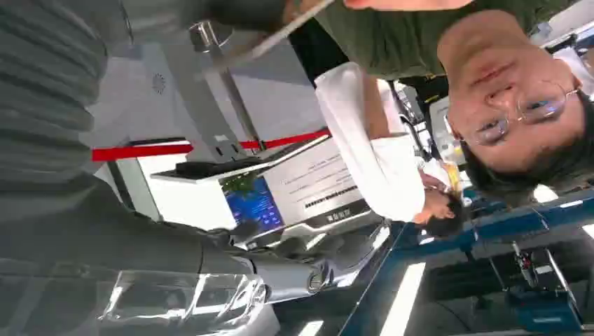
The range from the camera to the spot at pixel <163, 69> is 1.32 metres.
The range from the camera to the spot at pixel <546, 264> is 1.46 metres.
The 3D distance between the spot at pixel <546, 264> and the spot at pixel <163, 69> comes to 2.01 metres.
